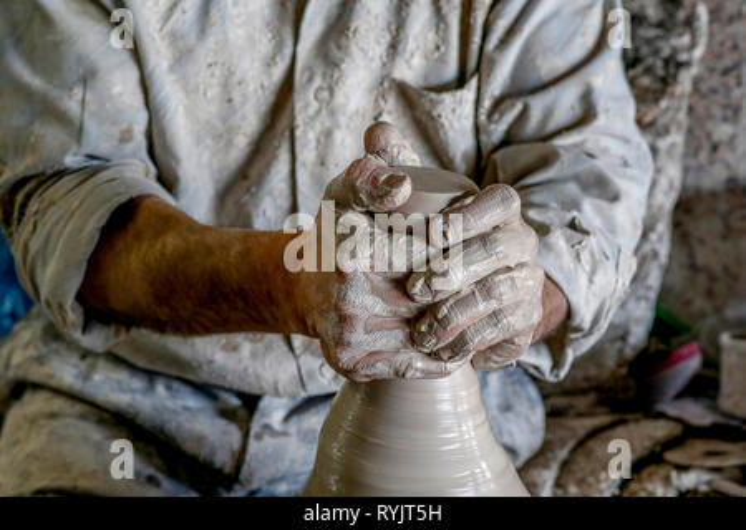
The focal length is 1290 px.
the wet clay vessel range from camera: 98.4 cm
